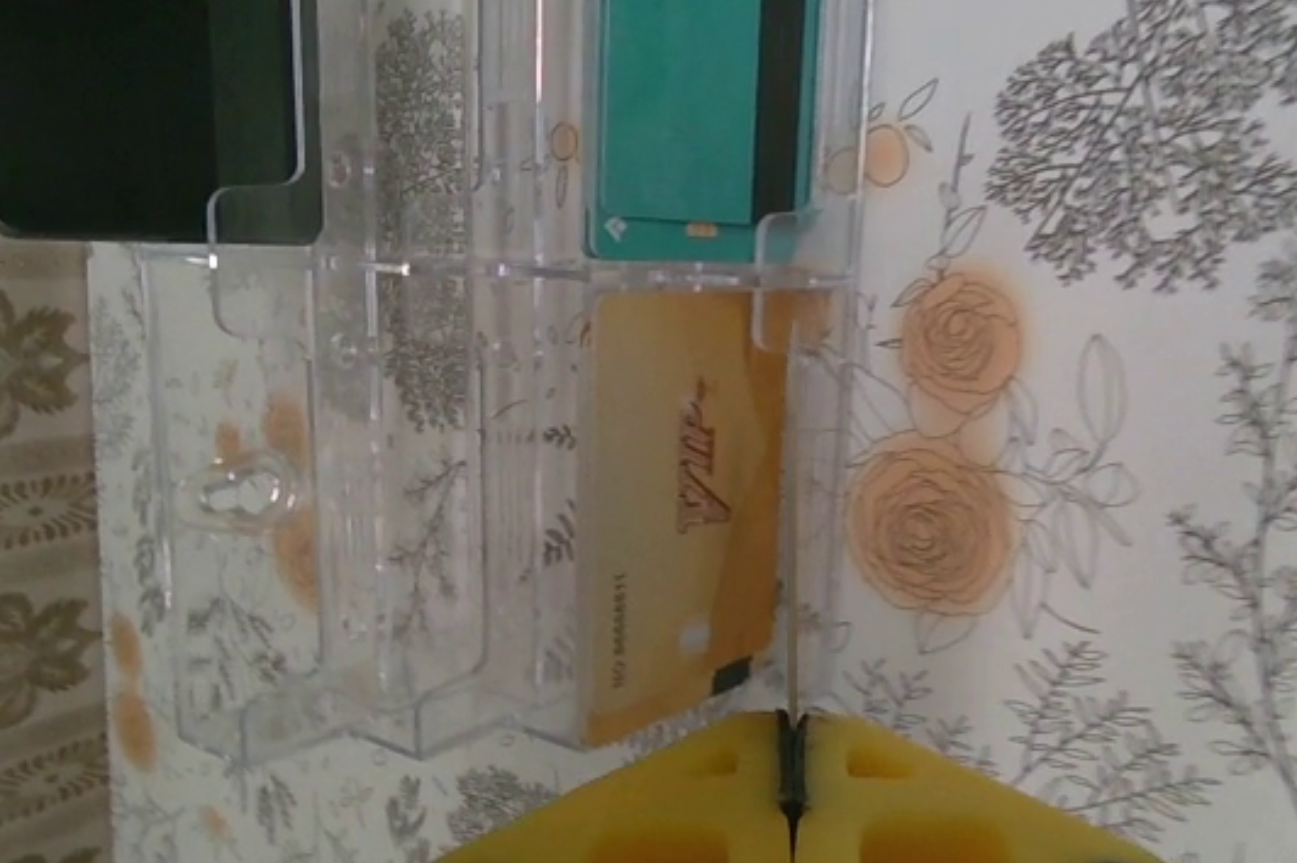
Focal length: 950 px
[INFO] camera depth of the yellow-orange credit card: 0.201m
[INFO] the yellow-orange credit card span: 0.092m
